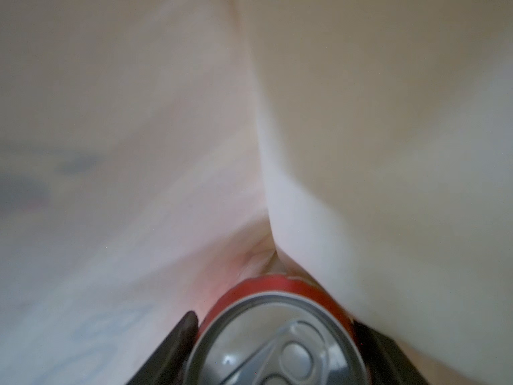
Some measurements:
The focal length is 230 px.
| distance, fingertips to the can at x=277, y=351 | 2.7 centimeters |
